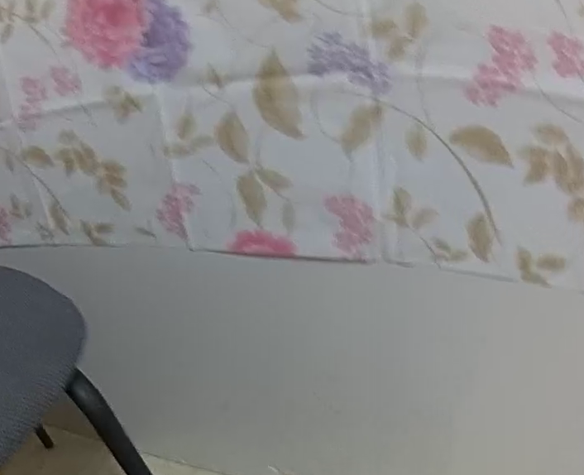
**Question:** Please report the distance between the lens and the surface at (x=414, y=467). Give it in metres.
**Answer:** 0.615 m

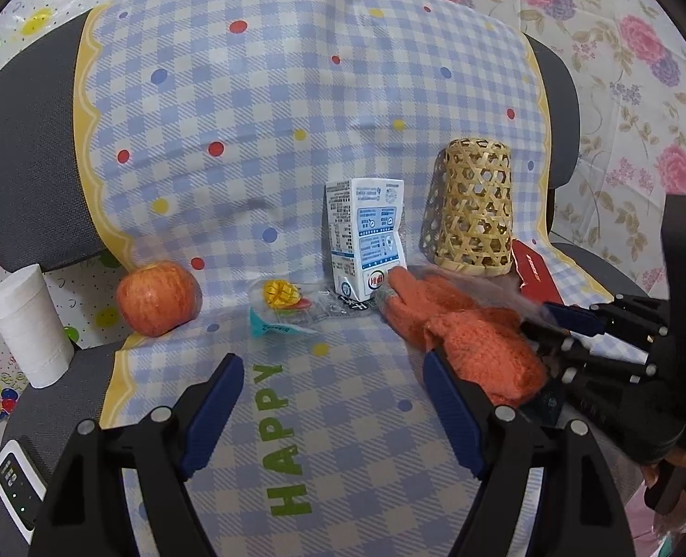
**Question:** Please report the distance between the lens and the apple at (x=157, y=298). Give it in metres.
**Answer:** 0.210 m

